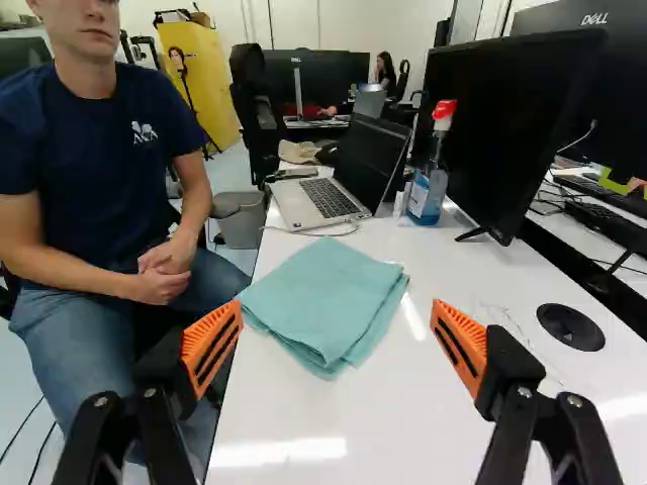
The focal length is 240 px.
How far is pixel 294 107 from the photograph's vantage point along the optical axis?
1986 mm

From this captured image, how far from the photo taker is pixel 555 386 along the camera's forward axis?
0.29 meters

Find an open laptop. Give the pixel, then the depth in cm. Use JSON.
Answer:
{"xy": [329, 192], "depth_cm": 74.1}

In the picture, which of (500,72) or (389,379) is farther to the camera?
(500,72)

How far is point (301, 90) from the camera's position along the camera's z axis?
74.02 inches

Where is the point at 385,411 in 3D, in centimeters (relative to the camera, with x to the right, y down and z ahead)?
(5.8, 17.7, 26.7)

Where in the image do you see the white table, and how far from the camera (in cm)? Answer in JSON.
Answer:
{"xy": [404, 404], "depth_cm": 27.2}

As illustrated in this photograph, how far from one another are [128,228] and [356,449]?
752 mm

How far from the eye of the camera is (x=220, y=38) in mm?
4177

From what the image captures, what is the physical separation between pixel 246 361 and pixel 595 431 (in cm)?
32.2

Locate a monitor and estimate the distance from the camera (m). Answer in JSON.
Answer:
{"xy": [505, 131], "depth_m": 0.435}

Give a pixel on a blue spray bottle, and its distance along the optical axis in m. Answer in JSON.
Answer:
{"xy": [428, 187], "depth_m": 0.553}

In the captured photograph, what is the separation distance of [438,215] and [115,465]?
2.066ft

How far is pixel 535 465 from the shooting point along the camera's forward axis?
0.23 m

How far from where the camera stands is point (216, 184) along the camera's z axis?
9.646 feet

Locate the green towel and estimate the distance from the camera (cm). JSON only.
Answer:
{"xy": [324, 293], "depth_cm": 40.5}

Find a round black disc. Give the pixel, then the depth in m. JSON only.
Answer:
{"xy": [570, 327], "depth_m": 0.360}

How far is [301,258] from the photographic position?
0.49 meters

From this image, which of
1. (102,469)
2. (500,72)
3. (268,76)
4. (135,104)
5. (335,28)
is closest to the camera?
(102,469)

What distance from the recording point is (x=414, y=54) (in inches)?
172.19

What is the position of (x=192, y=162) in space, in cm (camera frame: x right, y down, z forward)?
(-43.9, -28.1, 74.9)

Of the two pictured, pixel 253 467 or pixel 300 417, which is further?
pixel 300 417

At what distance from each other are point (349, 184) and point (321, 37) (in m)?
5.12
